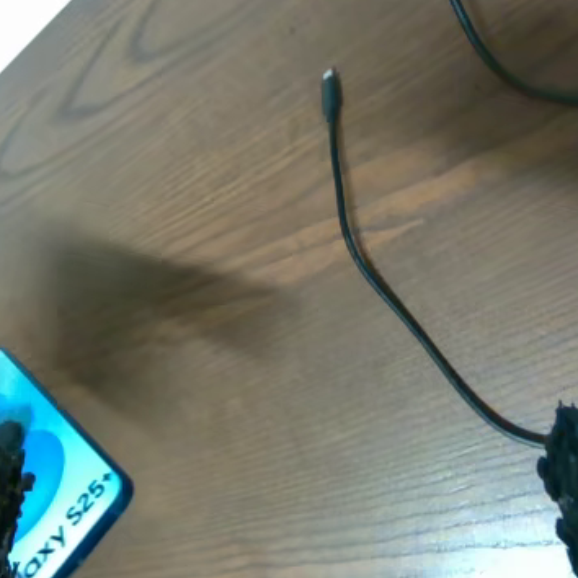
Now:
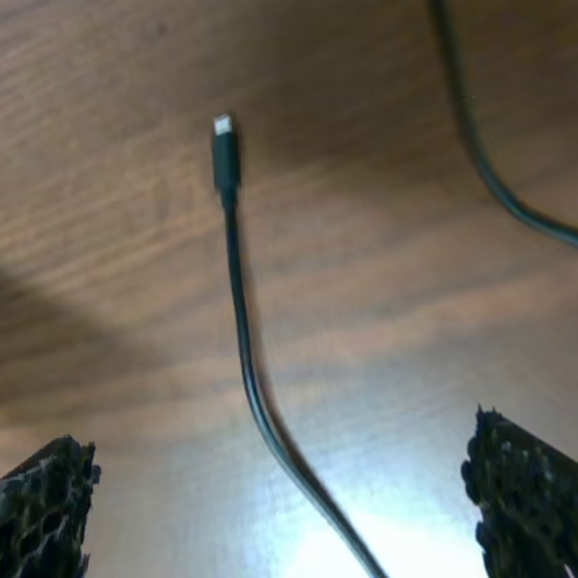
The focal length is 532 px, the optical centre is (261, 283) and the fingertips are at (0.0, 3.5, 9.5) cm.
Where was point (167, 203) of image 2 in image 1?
[296, 130]
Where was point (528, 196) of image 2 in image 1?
[530, 80]
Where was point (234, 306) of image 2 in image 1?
[337, 185]
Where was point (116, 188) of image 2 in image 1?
[267, 127]
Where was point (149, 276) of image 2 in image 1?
[285, 177]
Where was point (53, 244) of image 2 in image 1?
[230, 167]
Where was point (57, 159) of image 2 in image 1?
[234, 118]
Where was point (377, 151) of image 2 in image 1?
[425, 71]
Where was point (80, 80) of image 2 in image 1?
[247, 70]
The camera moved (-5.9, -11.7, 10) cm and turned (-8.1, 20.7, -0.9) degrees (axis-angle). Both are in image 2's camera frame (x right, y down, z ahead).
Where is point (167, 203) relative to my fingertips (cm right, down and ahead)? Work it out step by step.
Match in image 1: (296, 130)
Lens distortion: small
Without the rotation = (296, 130) rotated by (8.1, -20.7, 0.9) degrees = (99, 34)
Parallax in y = 34 - 203 = -169 px
Pixels from centre = 34 - 283 = -249 px
Depth = (focal length * move down - pixels from centre * move ahead) / parallax = (532 * (-11.7) - (-249) * 10) / (-169) = (-6224.4 - (-2490)) / (-169) = -3734.4 / (-169) = 22.1 cm
Right of the camera = (x - centre x) * depth / focal length = (167 - 261) * 22.1 / 532 = -3.9 cm
Down from the camera = (y - centre y) * depth / focal length = (203 - 283) * 22.1 / 532 = -3.3 cm
From the fingertips = (right, down, depth) - fingertips = (-3.9, -3.3, 22.1) - (0.0, 3.5, 9.5) = (-3.9, -6.8, 12.6) cm
Would the fingertips close on that exact spot? no
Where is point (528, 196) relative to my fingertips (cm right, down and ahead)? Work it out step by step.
Match in image 1: (530, 80)
Lens distortion: small
Without the rotation = (530, 80) rotated by (8.1, -20.7, 0.9) degrees = (330, 19)
Parallax in x = 330 - 528 = -198 px
Pixels from centre = 330 - 261 = 69 px
Depth = (focal length * move right - pixels from centre * move ahead) / parallax = (532 * (-5.9) - 69 * 10) / (-198) = (-3138.8 - 690) / (-198) = -3828.8 / (-198) = 19.3 cm
Right of the camera = (x - centre x) * depth / focal length = (528 - 261) * 19.3 / 532 = 9.7 cm
Down from the camera = (y - centre y) * depth / focal length = (196 - 283) * 19.3 / 532 = -3.2 cm
From the fingertips = (right, down, depth) - fingertips = (9.7, -3.2, 19.3) - (0.0, 3.5, 9.5) = (9.7, -6.7, 9.8) cm
Would the fingertips close on that exact spot? no
